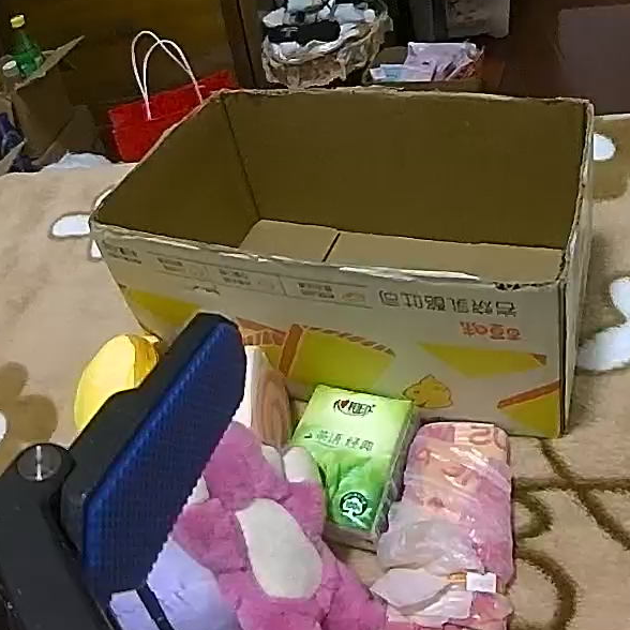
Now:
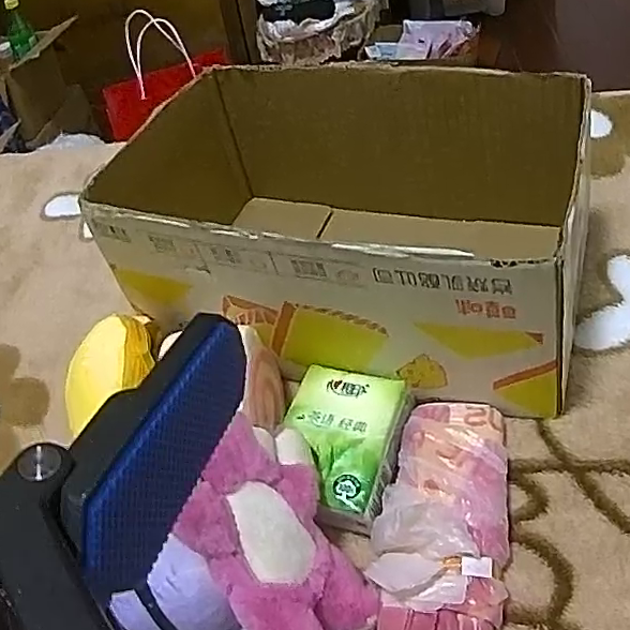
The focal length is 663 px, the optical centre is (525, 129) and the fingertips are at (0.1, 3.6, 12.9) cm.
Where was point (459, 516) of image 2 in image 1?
[464, 533]
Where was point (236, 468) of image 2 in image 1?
[244, 484]
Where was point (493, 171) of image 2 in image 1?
[496, 194]
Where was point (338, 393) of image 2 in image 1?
[344, 413]
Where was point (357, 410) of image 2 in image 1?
[364, 430]
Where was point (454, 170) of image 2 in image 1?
[459, 194]
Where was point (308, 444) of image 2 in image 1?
[315, 462]
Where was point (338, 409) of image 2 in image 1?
[344, 428]
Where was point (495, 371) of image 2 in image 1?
[499, 391]
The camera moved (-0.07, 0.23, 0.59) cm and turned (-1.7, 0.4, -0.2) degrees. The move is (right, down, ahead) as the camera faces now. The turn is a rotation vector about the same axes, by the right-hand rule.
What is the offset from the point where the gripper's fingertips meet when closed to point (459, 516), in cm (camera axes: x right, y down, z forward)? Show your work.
In image 1: (464, 533)
Lens distortion: too large to triangulate
Depth by eye: about 22.8 cm
Right of the camera: about -2.6 cm
Down from the camera: about 15.3 cm
From the fingertips = (right, down, depth) - fingertips = (-2.6, 15.3, 22.8) - (0.1, 3.6, 12.9) = (-2.7, 11.7, 9.9) cm
Would closing now pinch that exact spot? no
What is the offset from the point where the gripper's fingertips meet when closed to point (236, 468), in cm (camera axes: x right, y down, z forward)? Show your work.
In image 1: (244, 484)
Lens distortion: too large to triangulate
Depth by eye: about 20.2 cm
Right of the camera: about -10.5 cm
Down from the camera: about 12.4 cm
From the fingertips = (right, down, depth) - fingertips = (-10.5, 12.4, 20.2) - (0.1, 3.6, 12.9) = (-10.6, 8.8, 7.3) cm
Would closing now pinch that exact spot? no
